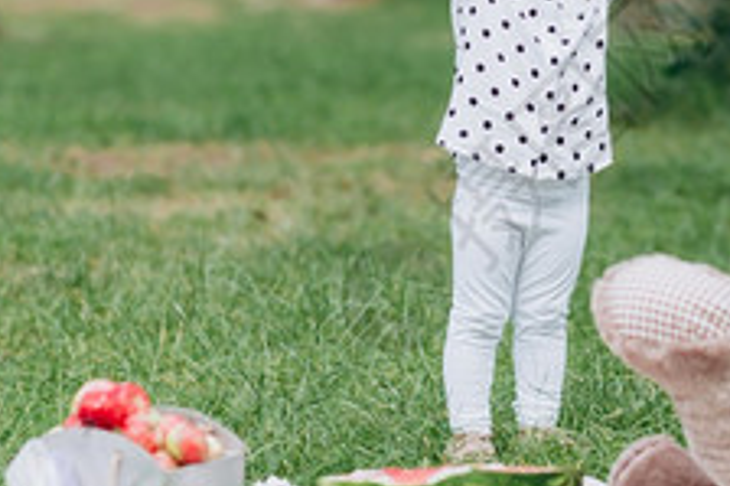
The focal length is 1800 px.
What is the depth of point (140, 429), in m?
3.381
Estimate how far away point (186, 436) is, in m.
3.373
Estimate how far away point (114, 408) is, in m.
3.408
